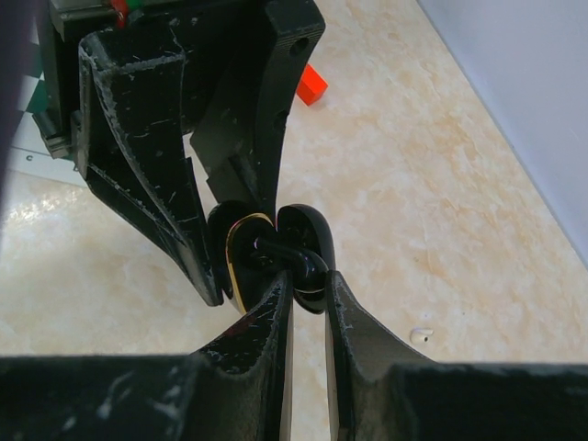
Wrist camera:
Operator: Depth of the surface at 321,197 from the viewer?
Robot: 44.8 centimeters.
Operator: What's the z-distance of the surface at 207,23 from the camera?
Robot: 11.7 centimeters.
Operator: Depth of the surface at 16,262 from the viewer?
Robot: 33.8 centimeters.
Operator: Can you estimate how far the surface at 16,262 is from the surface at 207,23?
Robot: 31.2 centimeters.
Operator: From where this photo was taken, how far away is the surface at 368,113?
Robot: 51.2 centimeters.
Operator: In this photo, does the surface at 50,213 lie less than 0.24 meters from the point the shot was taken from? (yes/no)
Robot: No.
